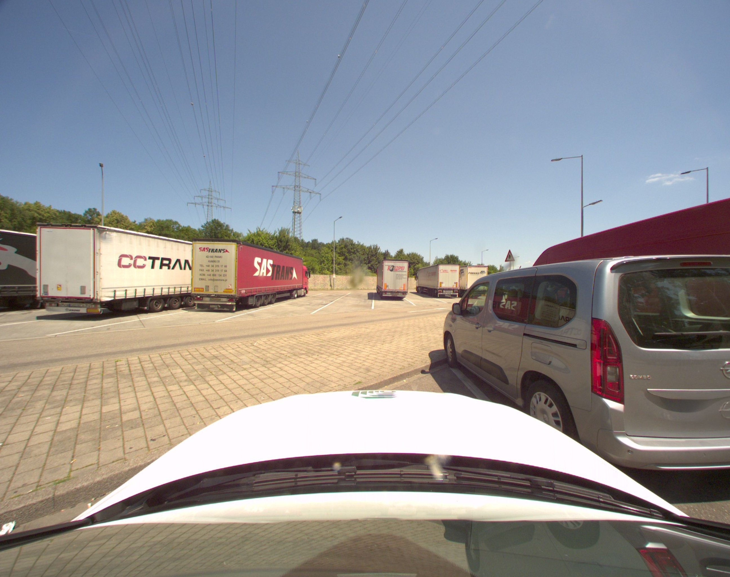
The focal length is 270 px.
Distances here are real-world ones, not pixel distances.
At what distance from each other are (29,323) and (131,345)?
8.66 metres

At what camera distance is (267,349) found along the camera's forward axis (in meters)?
6.04

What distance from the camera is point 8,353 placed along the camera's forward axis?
6.46 m

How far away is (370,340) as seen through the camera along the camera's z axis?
7146 millimetres

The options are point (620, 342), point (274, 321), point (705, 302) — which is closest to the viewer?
point (620, 342)

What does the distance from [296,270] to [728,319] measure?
2613cm

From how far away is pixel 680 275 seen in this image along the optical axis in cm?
212

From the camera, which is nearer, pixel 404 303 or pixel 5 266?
pixel 5 266

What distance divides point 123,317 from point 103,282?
1944 mm

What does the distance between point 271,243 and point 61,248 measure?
32.0m

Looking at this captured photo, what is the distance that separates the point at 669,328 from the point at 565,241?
462 centimetres

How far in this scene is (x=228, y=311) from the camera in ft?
52.0

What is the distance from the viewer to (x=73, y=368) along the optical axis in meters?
4.59

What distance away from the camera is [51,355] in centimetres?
602

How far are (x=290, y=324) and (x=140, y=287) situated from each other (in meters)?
8.53

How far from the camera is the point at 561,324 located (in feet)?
7.72

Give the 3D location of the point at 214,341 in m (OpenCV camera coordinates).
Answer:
(-4.21, 1.46, 7.41)

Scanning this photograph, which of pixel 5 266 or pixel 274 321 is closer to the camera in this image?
pixel 274 321

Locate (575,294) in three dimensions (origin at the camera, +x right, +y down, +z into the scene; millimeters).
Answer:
(1690, 64, 2246)

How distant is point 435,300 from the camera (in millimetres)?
28529

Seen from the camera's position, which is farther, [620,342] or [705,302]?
[705,302]

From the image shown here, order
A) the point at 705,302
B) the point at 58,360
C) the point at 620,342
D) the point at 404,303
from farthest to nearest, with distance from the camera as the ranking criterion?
the point at 404,303
the point at 58,360
the point at 705,302
the point at 620,342

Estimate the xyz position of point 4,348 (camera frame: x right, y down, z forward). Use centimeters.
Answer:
(-937, 155, 700)
